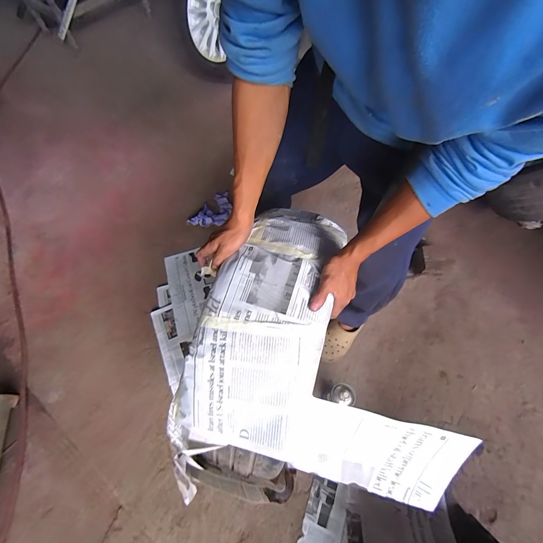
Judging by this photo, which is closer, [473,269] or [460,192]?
[460,192]

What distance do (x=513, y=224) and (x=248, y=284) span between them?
145.1cm

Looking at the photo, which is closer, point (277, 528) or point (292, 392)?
point (292, 392)

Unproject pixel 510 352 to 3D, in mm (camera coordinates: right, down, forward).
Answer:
(847, 288, 998)

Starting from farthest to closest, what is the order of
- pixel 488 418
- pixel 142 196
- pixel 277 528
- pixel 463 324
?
1. pixel 142 196
2. pixel 463 324
3. pixel 488 418
4. pixel 277 528

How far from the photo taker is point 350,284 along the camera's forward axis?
17.69 inches

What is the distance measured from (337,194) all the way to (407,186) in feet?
3.44

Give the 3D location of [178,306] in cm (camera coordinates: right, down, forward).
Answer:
(-36.0, 13.5, 109.3)

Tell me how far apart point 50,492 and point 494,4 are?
1.34 meters

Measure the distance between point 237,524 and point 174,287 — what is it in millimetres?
787

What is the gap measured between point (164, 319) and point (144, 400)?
0.927 feet

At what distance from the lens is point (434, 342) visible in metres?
1.02

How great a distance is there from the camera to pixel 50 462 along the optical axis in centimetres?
88.5

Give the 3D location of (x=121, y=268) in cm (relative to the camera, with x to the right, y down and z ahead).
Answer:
(-65.4, -1.2, 122.5)

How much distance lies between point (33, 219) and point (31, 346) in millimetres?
675

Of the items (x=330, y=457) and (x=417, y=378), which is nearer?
(x=330, y=457)

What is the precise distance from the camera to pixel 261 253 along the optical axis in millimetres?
470

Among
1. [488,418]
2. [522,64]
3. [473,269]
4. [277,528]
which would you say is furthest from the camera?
[473,269]

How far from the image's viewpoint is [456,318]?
3.582 ft

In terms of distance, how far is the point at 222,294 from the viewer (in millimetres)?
445

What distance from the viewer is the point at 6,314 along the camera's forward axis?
44.78 inches

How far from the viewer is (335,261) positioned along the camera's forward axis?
43.7cm

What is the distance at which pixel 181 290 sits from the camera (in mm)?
1123
